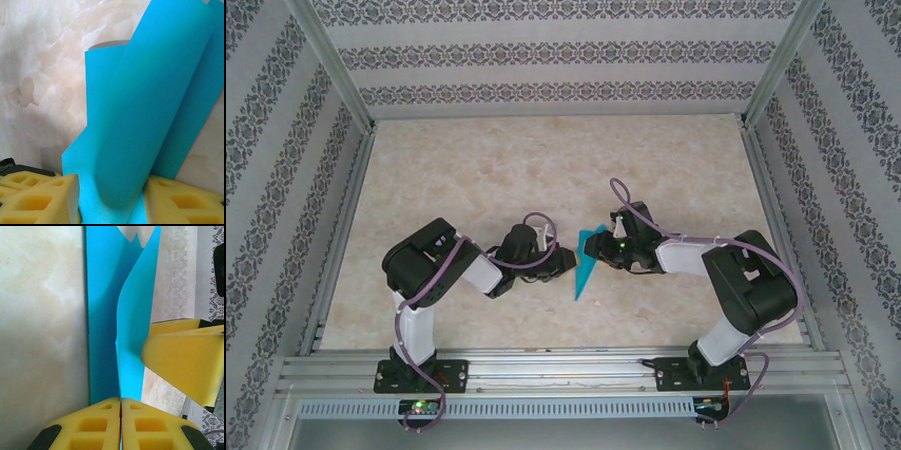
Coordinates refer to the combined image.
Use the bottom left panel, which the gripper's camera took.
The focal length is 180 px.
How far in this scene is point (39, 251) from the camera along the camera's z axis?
0.066m

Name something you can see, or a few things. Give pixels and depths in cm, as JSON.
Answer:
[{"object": "paper", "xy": [135, 320], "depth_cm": 10.4}]

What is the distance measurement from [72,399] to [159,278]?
16.0cm

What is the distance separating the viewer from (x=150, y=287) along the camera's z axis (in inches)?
4.22

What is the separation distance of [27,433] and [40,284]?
0.054 meters

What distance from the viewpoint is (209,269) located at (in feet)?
1.757

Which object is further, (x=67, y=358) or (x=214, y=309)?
(x=214, y=309)

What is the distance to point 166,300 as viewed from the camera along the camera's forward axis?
22.9 cm

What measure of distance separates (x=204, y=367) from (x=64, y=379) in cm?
6.1

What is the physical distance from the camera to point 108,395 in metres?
0.104

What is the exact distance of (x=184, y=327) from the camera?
0.138 m

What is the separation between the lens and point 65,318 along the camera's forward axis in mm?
80

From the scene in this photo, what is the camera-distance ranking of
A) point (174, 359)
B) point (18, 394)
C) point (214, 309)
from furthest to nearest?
point (214, 309) > point (174, 359) > point (18, 394)

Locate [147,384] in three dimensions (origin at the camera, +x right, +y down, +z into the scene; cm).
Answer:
(3.6, 4.6, 18.1)

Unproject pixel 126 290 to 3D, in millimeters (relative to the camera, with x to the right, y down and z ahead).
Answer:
(8, -26, 100)

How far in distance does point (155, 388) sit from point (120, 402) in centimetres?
13.5

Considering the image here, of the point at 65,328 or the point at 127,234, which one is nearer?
the point at 65,328

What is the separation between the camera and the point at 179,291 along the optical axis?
0.302 m
